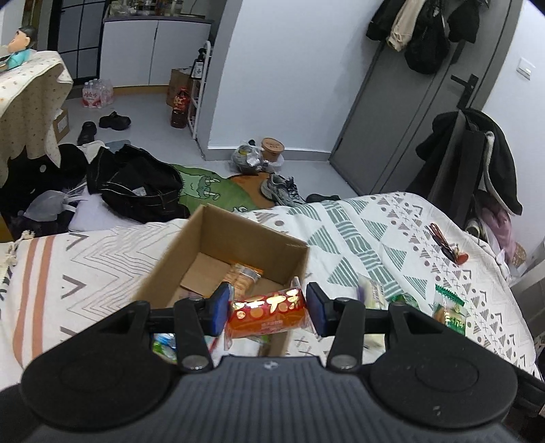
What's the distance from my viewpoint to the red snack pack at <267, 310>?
From the lens, the red snack pack at <267, 310> is about 135 millimeters away.

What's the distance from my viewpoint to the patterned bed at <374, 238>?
From the lens, the patterned bed at <374, 238> is about 528 millimeters away.

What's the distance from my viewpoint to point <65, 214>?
From the lens, point <65, 214> is about 727 millimeters away.

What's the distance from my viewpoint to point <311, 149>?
From the lens, point <311, 149> is about 1689 millimeters away.

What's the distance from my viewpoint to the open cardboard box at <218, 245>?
From the lens, the open cardboard box at <218, 245> is about 367 millimeters away.

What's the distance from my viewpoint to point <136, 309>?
From the lens, point <136, 309> is about 84 millimeters away.

